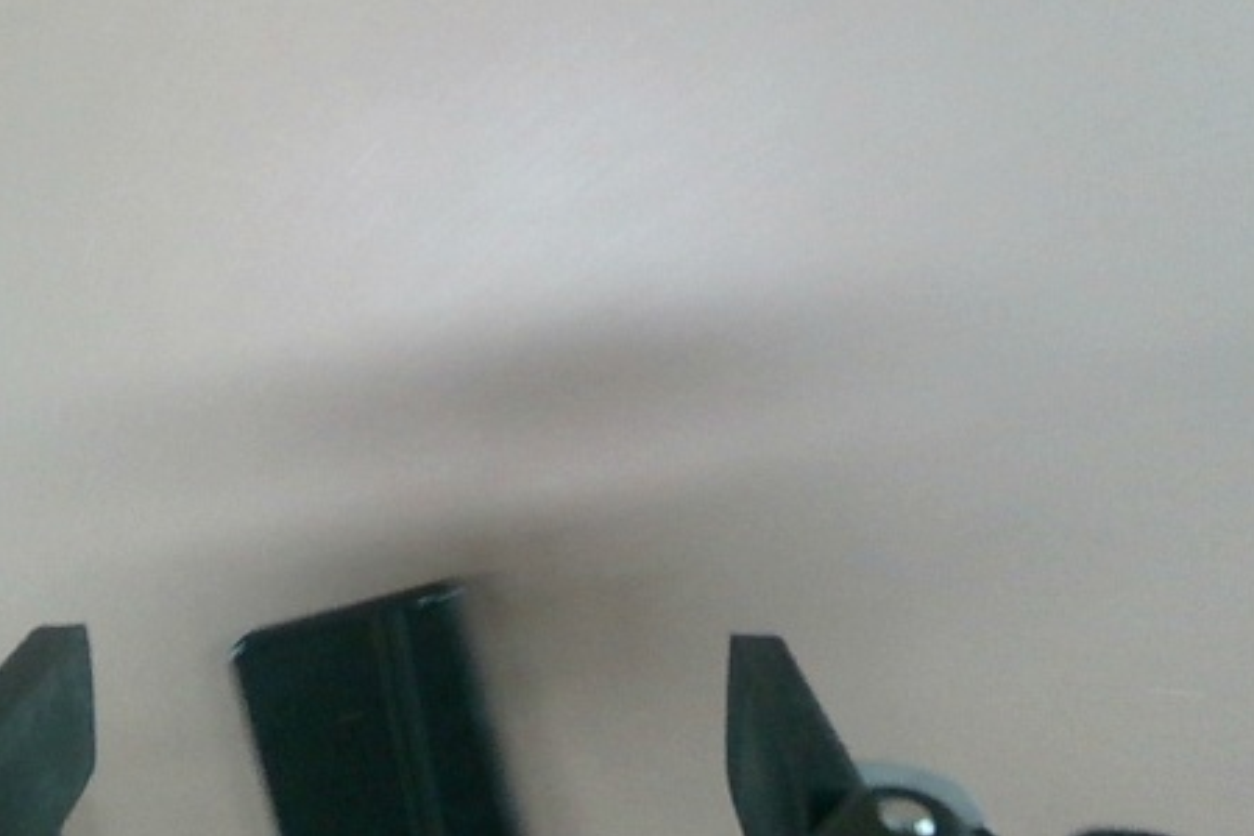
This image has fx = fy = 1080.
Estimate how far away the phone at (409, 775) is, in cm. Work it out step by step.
Real size: about 7.0 cm
Edge pixels: (274, 812), (498, 752)
Size in pixels = sqrt((498 - 274)^2 + (812 - 752)^2) = 232 px
Depth = focal length * real size / size in pixels = 1080 * 7.0 / 232 = 32.6 cm
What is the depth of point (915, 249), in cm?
31.9
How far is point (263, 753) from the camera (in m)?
0.322
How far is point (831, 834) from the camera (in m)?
0.103
